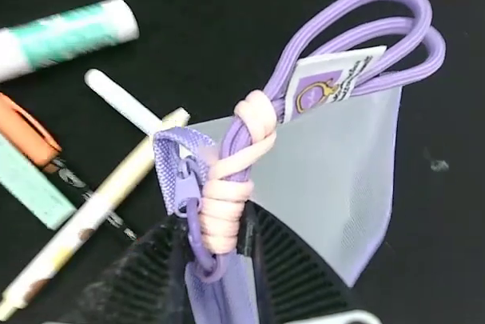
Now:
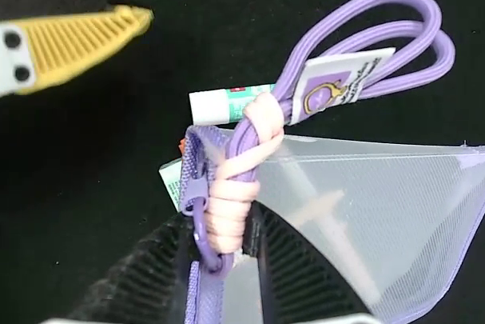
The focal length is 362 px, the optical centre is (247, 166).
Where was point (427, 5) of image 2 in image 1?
moved
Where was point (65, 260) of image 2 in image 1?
out of view
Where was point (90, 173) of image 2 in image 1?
out of view
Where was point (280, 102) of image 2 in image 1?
moved
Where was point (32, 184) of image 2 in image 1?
out of view
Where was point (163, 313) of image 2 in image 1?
on the gripper
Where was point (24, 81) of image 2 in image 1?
out of view
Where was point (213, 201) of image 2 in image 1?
moved
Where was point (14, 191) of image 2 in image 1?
out of view
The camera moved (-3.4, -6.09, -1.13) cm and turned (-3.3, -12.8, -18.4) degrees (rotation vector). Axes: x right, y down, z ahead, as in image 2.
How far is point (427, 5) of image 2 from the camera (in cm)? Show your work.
In image 1: it moved, so can't triangulate
Estimated depth ~ 13.5 cm
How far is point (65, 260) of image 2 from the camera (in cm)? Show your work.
In image 1: out of view, so can't triangulate
Estimated depth ~ 22.3 cm
